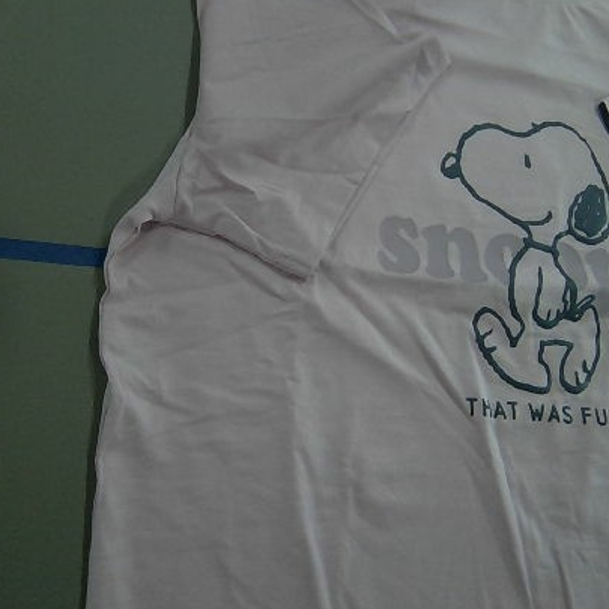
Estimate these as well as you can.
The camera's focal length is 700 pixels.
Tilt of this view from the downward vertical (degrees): 23 degrees
